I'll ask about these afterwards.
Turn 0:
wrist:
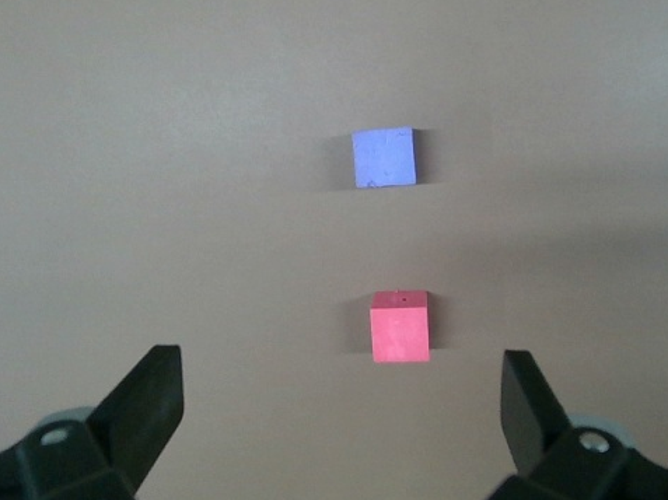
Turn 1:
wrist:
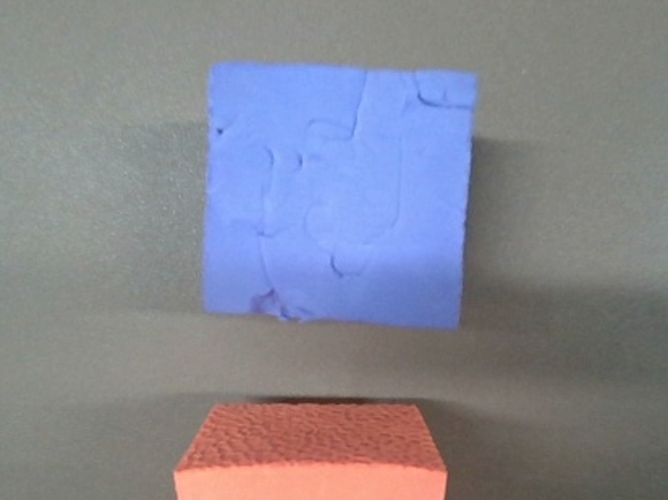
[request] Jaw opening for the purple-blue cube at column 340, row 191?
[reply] approx. 6.1 centimetres
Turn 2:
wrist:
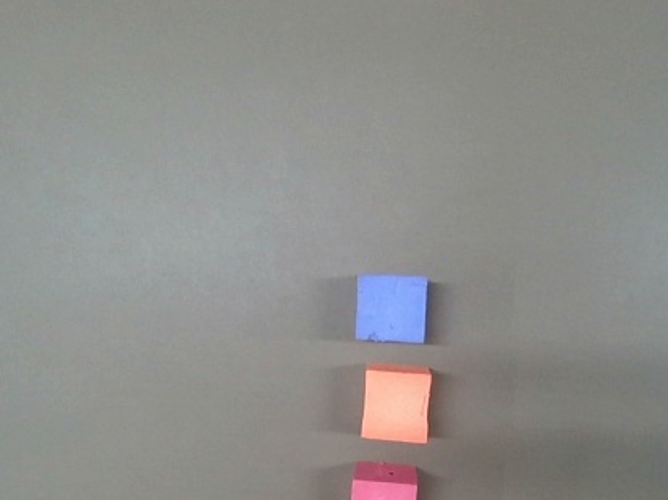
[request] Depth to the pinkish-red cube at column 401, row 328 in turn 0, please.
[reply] approx. 57.4 centimetres
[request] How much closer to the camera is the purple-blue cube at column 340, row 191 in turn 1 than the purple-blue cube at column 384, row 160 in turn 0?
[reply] 41.4 centimetres
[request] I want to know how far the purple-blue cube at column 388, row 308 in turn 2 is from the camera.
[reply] approx. 56.1 centimetres
